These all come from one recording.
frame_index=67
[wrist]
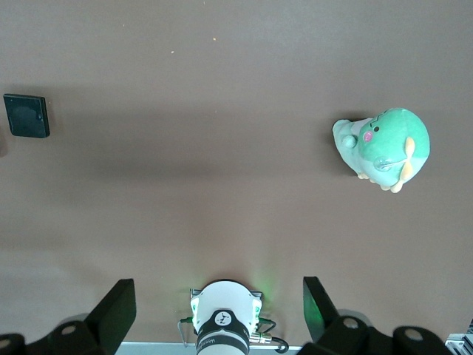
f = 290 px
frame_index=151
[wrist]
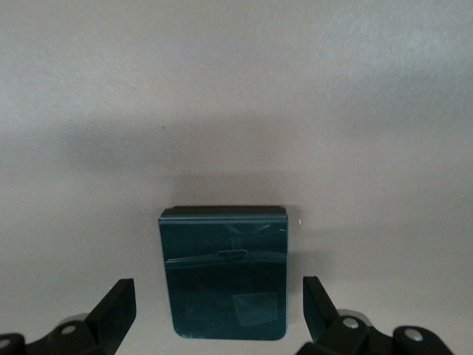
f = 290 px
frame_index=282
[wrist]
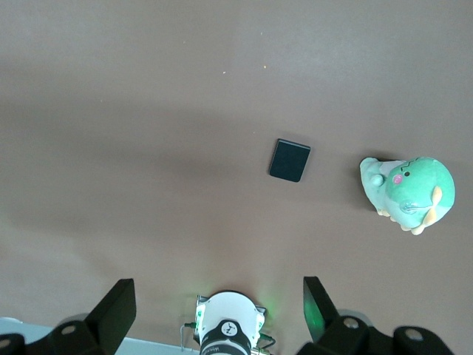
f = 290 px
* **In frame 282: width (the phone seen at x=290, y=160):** 0.075 meters
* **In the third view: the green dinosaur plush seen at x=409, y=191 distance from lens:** 0.467 meters
